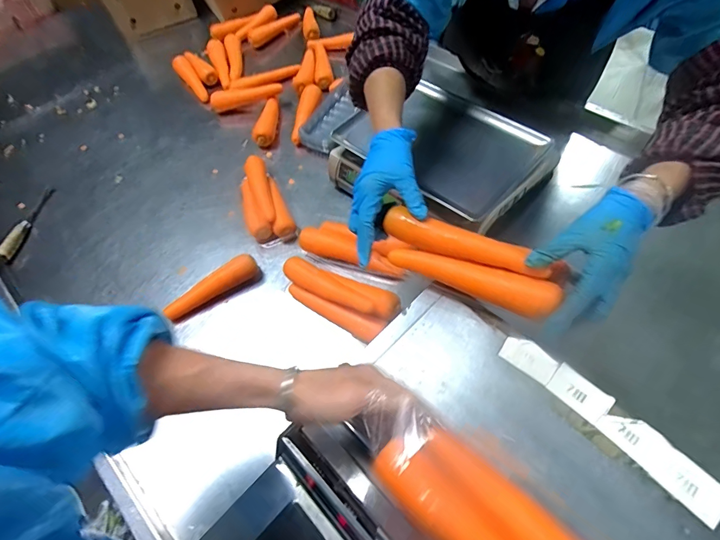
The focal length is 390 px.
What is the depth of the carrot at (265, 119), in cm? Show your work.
Opposite edges: (277, 98), (258, 146)
Physical size ≈ 12.4 cm
Size in the image = √((277 − 258)² + (146 − 98)²) = 52 px
Depth = focal length × physical size ÷ size in the image = 390 × 12.4 ÷ 52 = 93.0 cm
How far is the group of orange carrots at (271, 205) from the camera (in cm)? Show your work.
Opposite edges: (247, 157), (287, 241)
Physical size ≈ 18.8 cm
Size in the image = √((287 − 247)² + (241 − 157)²) = 93 px
Depth = focal length × physical size ÷ size in the image = 390 × 18.8 ÷ 93 = 78.8 cm
